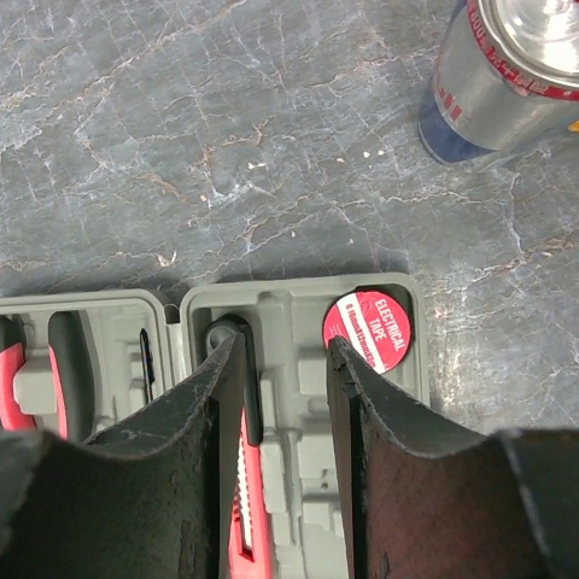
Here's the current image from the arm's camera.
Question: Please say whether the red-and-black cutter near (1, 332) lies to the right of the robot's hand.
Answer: no

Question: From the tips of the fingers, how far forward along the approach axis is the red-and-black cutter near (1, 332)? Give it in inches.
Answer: Estimated 2.7 inches.

